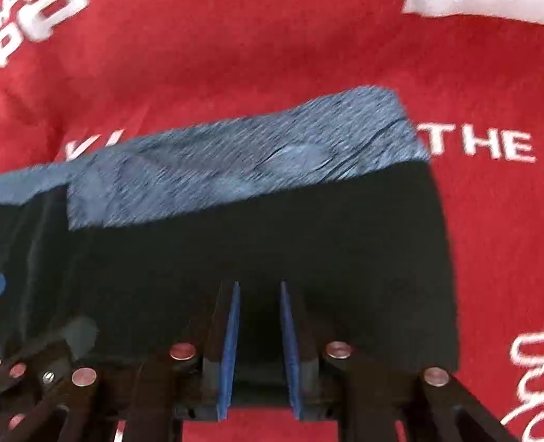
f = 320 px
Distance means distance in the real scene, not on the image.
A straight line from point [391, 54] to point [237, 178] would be 5.3 in long.
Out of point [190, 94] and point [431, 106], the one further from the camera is point [190, 94].
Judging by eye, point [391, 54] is 7.4 in from the camera.
